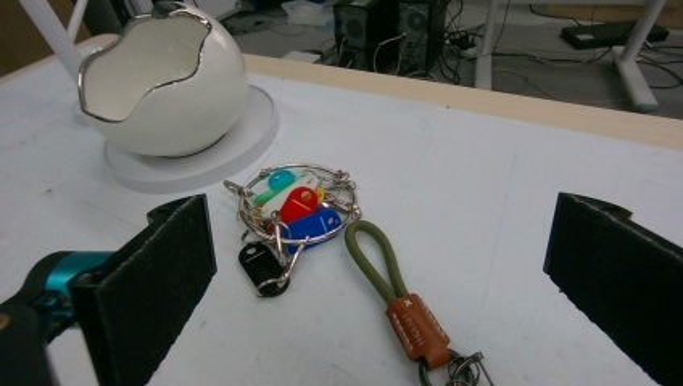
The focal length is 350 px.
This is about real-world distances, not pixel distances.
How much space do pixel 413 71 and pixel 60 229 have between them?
5.250 ft

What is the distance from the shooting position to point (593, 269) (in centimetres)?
7.9

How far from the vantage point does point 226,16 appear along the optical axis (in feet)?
8.134

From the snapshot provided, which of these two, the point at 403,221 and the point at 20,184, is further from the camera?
the point at 20,184

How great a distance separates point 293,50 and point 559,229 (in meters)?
2.169

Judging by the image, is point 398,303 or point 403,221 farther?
point 403,221

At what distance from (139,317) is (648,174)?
341 millimetres

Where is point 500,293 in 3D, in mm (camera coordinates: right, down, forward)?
(95, 61, 209)

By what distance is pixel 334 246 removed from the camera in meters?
0.244

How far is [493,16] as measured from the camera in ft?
4.996

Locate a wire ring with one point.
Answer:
[293,208]

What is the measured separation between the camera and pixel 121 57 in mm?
316

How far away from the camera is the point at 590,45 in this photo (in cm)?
171.5

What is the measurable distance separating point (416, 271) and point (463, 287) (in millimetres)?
30

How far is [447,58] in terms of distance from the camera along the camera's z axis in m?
1.764

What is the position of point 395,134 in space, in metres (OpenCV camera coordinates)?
(0.050, -0.054, 0.329)

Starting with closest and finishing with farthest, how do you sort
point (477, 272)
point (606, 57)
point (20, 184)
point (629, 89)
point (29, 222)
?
point (477, 272)
point (29, 222)
point (20, 184)
point (629, 89)
point (606, 57)

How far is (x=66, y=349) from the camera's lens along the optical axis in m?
0.208
